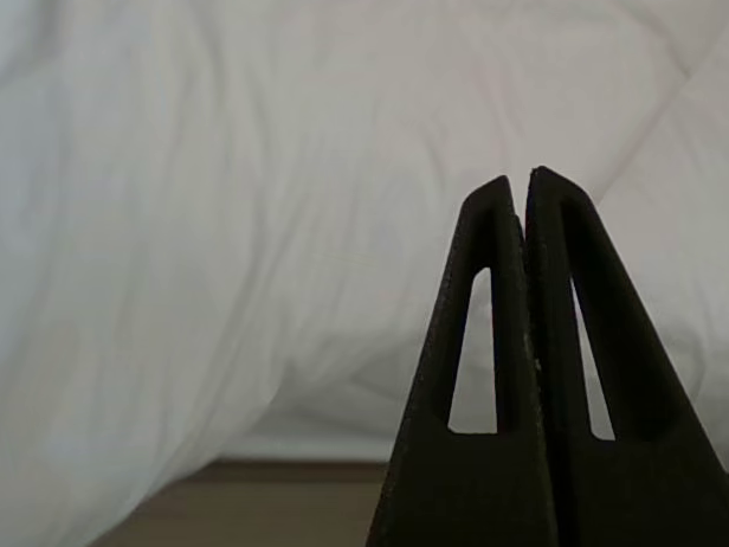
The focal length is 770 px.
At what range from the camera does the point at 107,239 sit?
0.381 metres

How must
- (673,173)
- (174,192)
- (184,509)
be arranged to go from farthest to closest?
(184,509)
(673,173)
(174,192)

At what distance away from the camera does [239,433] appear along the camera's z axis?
0.458 meters

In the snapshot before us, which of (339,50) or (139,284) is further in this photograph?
(339,50)

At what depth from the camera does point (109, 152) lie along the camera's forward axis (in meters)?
0.379

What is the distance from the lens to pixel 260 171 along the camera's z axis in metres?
0.405

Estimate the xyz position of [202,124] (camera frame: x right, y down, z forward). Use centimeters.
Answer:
(-8.0, -7.6, 39.6)

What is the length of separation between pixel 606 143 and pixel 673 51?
0.169 metres

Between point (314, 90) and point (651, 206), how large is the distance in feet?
1.114

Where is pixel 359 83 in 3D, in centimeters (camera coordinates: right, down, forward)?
(-0.2, -11.0, 44.2)

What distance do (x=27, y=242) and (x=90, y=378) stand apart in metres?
0.072

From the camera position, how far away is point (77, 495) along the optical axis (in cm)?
40.9

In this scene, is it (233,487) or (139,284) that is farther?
(233,487)

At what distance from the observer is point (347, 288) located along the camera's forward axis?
437 mm

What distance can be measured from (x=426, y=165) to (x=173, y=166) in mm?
145

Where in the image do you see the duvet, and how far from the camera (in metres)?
(109, 94), 0.382 metres

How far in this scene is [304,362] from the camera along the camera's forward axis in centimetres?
44.4

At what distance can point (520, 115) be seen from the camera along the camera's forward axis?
1.682 ft
